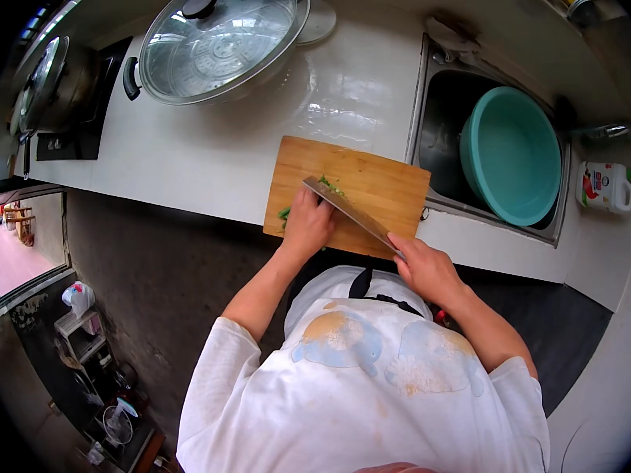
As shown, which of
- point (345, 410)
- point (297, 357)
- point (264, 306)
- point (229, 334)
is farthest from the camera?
point (264, 306)

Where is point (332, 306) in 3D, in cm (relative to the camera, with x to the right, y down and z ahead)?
(2.3, 9.7, 32.6)

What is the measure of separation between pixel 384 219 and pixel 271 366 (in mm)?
338

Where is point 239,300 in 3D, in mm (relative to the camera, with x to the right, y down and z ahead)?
(-128, 107, 382)

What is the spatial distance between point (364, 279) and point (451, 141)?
0.554 metres

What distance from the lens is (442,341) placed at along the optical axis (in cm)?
24.2

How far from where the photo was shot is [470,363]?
8.24 inches

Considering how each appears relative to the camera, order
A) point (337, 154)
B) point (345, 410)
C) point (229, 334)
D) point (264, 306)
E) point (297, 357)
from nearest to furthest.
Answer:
point (345, 410)
point (297, 357)
point (229, 334)
point (264, 306)
point (337, 154)

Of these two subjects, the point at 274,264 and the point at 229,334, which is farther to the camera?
the point at 274,264

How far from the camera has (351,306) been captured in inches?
12.37

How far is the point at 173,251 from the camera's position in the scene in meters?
1.305

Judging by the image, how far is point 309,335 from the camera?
10.33 inches

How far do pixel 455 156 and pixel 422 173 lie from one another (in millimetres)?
308

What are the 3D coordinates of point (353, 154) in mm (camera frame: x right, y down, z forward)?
(71, -157, 443)

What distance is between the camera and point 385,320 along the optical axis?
0.924 ft

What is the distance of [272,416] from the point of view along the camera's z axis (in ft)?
0.582

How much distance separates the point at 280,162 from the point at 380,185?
0.657 ft

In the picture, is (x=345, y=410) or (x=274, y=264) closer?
(x=345, y=410)

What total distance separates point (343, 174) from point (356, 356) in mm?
329

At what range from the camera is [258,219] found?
0.478 metres

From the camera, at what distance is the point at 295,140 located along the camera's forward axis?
430 mm

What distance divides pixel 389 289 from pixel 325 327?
7.27 inches

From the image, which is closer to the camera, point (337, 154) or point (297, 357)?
point (297, 357)
